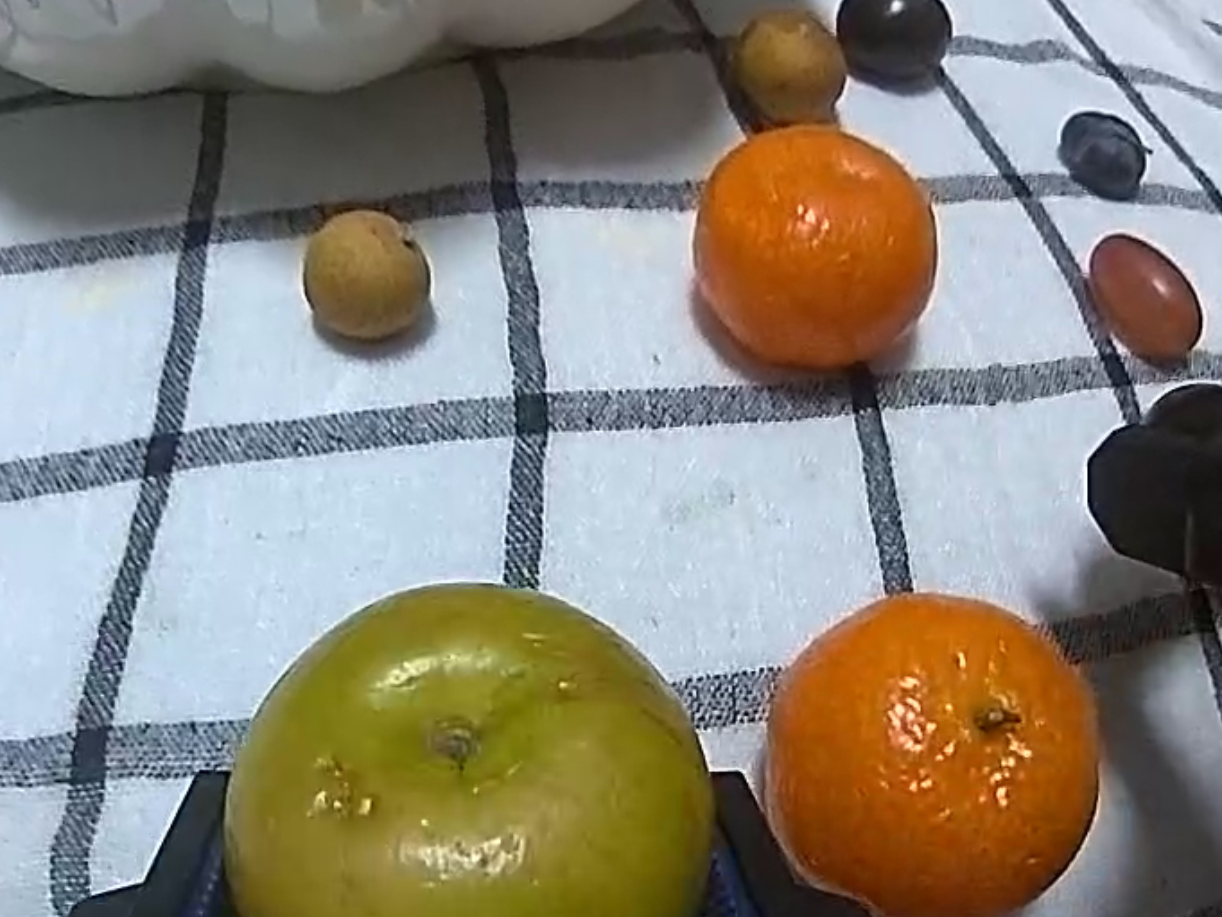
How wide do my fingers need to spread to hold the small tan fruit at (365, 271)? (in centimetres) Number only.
2.1

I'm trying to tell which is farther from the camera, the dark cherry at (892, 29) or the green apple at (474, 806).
dark cherry

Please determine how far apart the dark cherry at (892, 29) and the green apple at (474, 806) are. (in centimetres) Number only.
21.9

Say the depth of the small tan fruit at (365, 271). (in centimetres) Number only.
18.2

